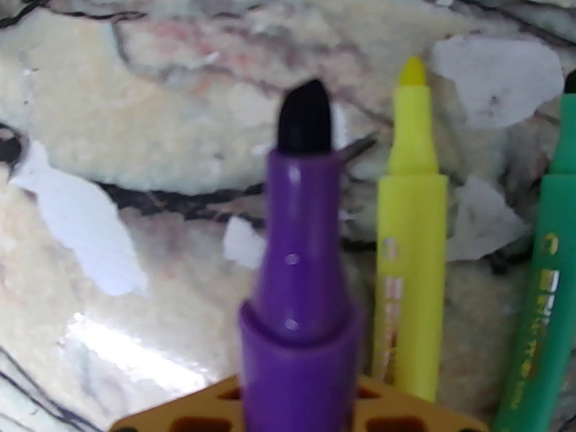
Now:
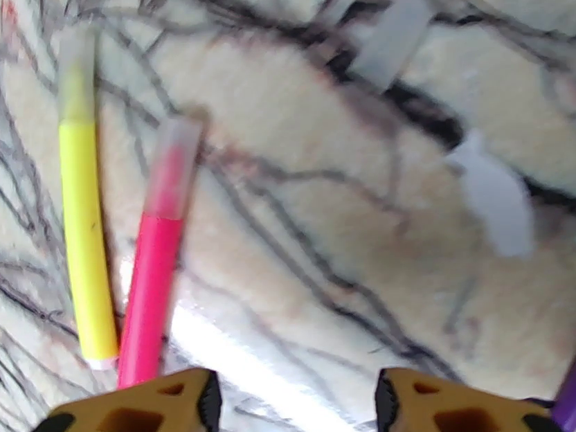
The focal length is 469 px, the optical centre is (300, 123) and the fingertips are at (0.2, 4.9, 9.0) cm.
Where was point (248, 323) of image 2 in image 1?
out of view
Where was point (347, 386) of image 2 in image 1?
out of view
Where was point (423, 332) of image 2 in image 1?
[64, 394]
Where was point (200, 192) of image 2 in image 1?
out of view
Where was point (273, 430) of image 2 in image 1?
out of view
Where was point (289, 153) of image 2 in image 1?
out of view
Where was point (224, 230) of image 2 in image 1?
out of view
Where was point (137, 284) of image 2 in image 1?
out of view
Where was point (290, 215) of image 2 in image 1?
out of view
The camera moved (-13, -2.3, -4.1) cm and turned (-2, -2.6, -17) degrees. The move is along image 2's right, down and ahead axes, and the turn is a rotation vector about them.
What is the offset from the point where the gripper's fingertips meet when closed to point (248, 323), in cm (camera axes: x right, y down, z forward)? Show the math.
Match in image 1: out of view, so can't triangulate
Estimated depth ≈ 15.9 cm
Right of the camera ≈ -1.9 cm
Down from the camera ≈ 7.3 cm
From the fingertips = (right, down, depth) - fingertips = (-1.9, 7.3, 15.9) - (0.2, 4.9, 9.0) = (-2.1, 2.4, 6.9) cm
Between the fingers? no
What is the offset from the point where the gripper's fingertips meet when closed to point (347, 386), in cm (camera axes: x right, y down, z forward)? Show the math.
Match in image 1: out of view, so can't triangulate
Estimated depth ≈ 15.2 cm
Right of the camera ≈ 1.7 cm
Down from the camera ≈ 9.8 cm
From the fingertips = (right, down, depth) - fingertips = (1.7, 9.8, 15.2) - (0.2, 4.9, 9.0) = (1.5, 4.9, 6.2) cm
Between the fingers? no
